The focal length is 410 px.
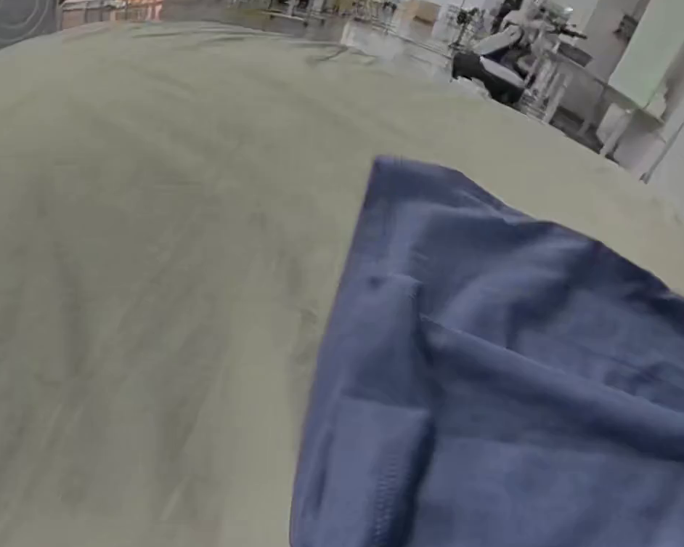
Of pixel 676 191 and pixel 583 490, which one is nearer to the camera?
pixel 583 490

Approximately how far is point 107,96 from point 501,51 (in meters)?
4.156

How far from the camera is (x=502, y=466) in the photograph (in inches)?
5.33

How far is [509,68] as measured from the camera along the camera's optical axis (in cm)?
361.2

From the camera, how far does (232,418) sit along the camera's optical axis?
12.9 cm

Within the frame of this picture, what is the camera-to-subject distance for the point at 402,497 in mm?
110

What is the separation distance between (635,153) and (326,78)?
3.956 m

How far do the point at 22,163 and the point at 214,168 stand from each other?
139mm

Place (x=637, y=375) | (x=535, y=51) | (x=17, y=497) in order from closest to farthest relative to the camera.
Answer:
(x=17, y=497), (x=637, y=375), (x=535, y=51)

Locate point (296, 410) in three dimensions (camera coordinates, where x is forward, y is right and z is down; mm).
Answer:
(139, -16, 47)

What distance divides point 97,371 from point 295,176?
0.182 metres

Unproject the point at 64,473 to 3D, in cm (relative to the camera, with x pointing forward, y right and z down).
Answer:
(9.9, -8.8, 5.6)

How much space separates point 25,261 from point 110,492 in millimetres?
127

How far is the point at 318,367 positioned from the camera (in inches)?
5.96

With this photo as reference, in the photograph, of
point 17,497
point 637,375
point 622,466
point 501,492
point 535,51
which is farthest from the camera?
point 535,51

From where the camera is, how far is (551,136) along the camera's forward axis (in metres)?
0.739

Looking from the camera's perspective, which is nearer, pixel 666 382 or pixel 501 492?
pixel 501 492

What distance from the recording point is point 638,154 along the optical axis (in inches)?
124.72

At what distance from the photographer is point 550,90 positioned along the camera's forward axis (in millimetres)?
3921

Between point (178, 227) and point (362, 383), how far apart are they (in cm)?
12.8

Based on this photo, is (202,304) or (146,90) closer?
(202,304)

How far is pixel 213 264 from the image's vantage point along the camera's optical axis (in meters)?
0.188

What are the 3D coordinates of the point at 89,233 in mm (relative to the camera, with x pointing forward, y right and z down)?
(186, -125, -27)
